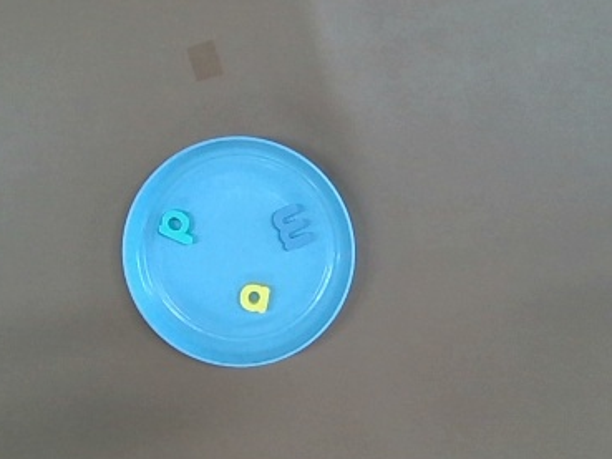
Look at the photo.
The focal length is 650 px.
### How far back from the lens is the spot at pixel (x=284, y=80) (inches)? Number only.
21.8

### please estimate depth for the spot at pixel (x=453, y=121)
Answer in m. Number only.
0.562

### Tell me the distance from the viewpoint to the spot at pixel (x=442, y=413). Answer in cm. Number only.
59.0

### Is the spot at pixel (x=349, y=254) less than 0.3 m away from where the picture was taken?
Nope

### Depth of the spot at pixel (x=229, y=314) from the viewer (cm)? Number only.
56.7

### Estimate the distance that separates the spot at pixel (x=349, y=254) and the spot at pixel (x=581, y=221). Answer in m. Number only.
0.208

